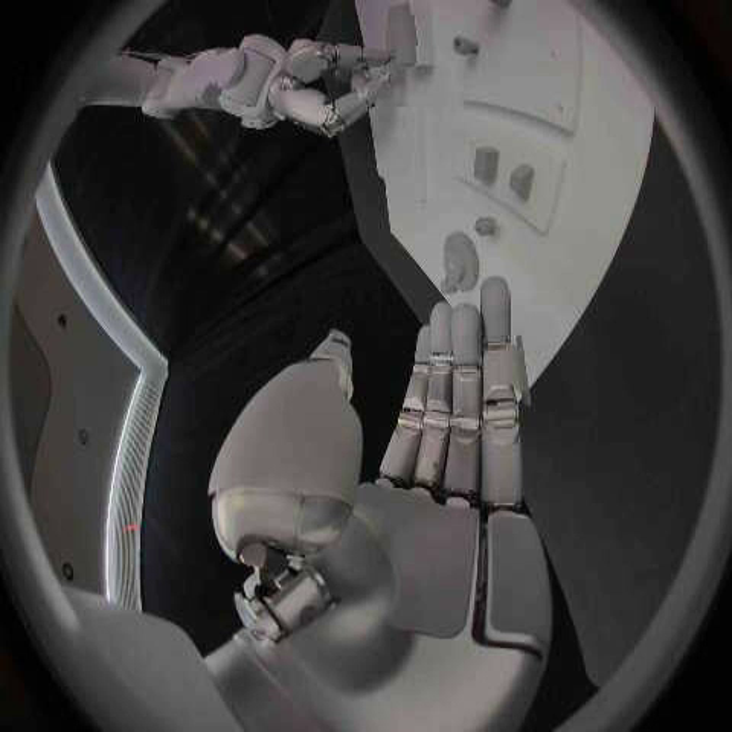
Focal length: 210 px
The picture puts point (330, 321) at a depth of 1.06 m.
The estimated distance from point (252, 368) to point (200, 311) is 0.73 m.
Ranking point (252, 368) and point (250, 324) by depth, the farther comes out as point (250, 324).
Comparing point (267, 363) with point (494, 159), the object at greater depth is point (267, 363).
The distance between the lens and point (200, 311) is 1.24 m.
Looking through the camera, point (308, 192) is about 1.00 m away.
